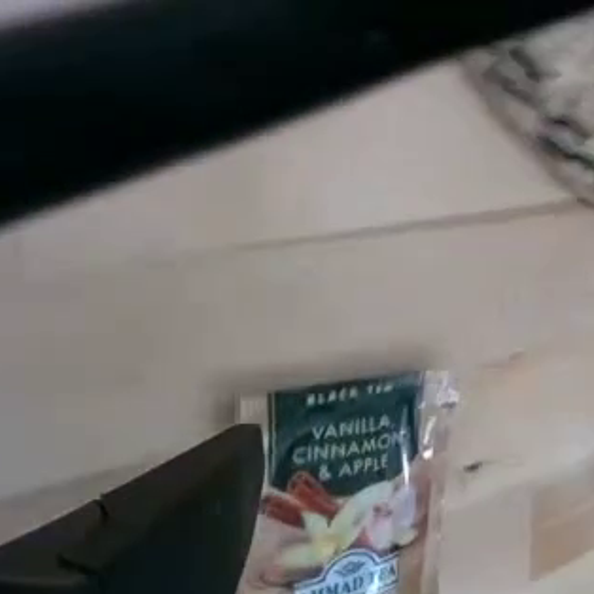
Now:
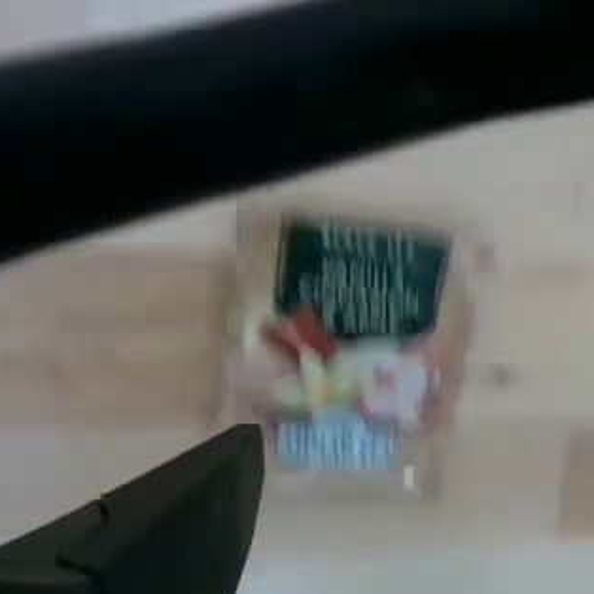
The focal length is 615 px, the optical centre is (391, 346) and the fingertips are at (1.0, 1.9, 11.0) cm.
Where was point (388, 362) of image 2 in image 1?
[383, 497]
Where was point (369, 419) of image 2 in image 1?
[373, 550]
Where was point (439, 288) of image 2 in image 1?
[417, 418]
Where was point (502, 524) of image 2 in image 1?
[491, 587]
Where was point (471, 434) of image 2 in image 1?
[458, 525]
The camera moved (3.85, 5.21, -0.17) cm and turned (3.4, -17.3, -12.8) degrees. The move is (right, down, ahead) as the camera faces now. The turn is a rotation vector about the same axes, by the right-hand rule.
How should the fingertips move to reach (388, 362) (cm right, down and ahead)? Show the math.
Same point in image 1: (383, 497)
Lens distortion: small
Without the rotation = (383, 497) rotated by (-3.4, 17.3, 12.8) degrees = (533, 558)
Parallax in y = 558 - 362 = 196 px
Pixels from centre = 558 - 346 = 212 px
Depth = (focal length * move down - pixels from centre * move ahead) / parallax = (615 * 5.21 - 212 * (-0.17)) / 196 = (3204.15 - (-36.04)) / 196 = 3240.19 / 196 = 16.5 cm
Right of the camera = (x - centre x) * depth / focal length = (388 - 391) * 16.5 / 615 = -0.1 cm
Down from the camera = (y - centre y) * depth / focal length = (362 - 346) * 16.5 / 615 = 0.4 cm
From the fingertips = (right, down, depth) - fingertips = (-0.1, 0.4, 16.5) - (1.0, 1.9, 11.0) = (-1.1, -1.5, 5.5) cm
If I closed now, would that point be between the fingertips? no
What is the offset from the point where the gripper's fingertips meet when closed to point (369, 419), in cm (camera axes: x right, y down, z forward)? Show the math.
Same point in image 1: (373, 550)
Lens distortion: small
Without the rotation = (373, 550) rotated by (-3.4, 17.3, 12.8) degrees = (511, 609)
Parallax in y = 609 - 419 = 190 px
Pixels from centre = 609 - 346 = 263 px
Depth = (focal length * move down - pixels from centre * move ahead) / parallax = (615 * 5.21 - 263 * (-0.17)) / 190 = (3204.15 - (-44.71)) / 190 = 3248.86 / 190 = 17.1 cm
Right of the camera = (x - centre x) * depth / focal length = (369 - 391) * 17.1 / 615 = -0.6 cm
Down from the camera = (y - centre y) * depth / focal length = (419 - 346) * 17.1 / 615 = 2.0 cm
From the fingertips = (right, down, depth) - fingertips = (-0.6, 2.0, 17.1) - (1.0, 1.9, 11.0) = (-1.6, 0.1, 6.1) cm
If I closed now, would that point be between the fingertips? no
